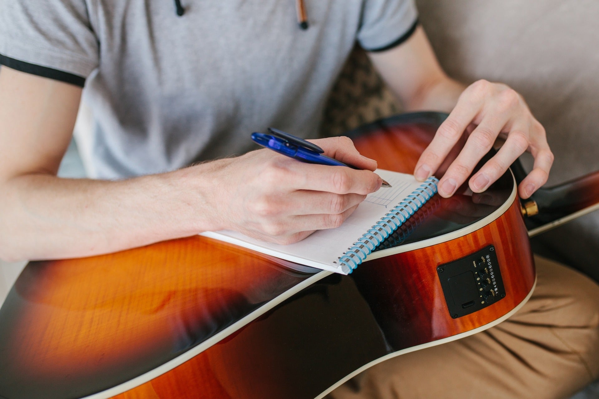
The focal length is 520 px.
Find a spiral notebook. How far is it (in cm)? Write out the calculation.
Position in the image: (352, 230)
Opposite edges: (201, 234), (435, 192)
Span in the image = sqrt((435 - 201)^2 + (234 - 192)^2) = 238 px
True span ≈ 21.5 cm
Distance = focal length * true span / span in the image = 520 * 21.5 / 238 = 47.0 cm
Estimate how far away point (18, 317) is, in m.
0.477
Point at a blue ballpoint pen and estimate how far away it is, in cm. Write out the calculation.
Position in the image: (297, 149)
Opposite edges: (251, 133), (390, 185)
Span in the image = sqrt((390 - 251)^2 + (185 - 133)^2) = 148 px
True span ≈ 11.4 cm
Distance = focal length * true span / span in the image = 520 * 11.4 / 148 = 40.1 cm
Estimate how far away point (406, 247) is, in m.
0.459
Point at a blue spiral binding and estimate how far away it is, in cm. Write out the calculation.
Position in the image: (387, 225)
Opposite edges: (342, 266), (438, 179)
Span in the image = sqrt((438 - 342)^2 + (266 - 179)^2) = 130 px
True span ≈ 11.3 cm
Distance = focal length * true span / span in the image = 520 * 11.3 / 130 = 45.2 cm
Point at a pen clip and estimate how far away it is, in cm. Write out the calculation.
Position in the image: (295, 140)
Opposite edges: (268, 129), (323, 152)
Span in the image = sqrt((323 - 268)^2 + (152 - 129)^2) = 60 px
True span ≈ 4.6 cm
Distance = focal length * true span / span in the image = 520 * 4.6 / 60 = 39.9 cm
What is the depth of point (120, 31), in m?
0.640
